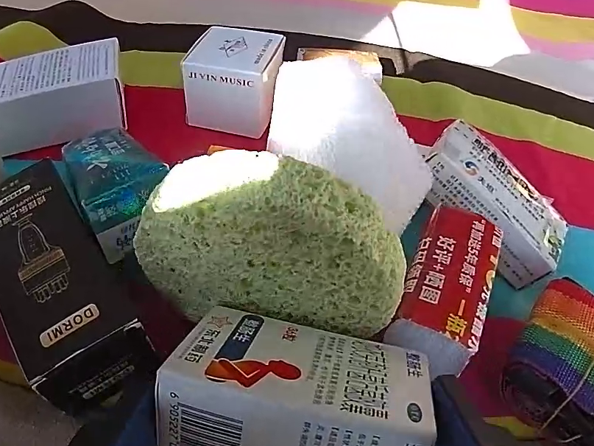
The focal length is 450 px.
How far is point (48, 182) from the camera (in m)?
0.144
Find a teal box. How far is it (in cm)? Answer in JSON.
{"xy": [109, 184], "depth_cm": 13.5}
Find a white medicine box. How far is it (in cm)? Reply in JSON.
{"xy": [293, 427], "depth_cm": 9.6}
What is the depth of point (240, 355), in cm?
10.9
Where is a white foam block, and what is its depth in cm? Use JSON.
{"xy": [353, 133], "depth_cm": 12.6}
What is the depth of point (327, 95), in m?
0.131
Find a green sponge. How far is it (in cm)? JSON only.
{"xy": [271, 251], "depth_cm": 11.4}
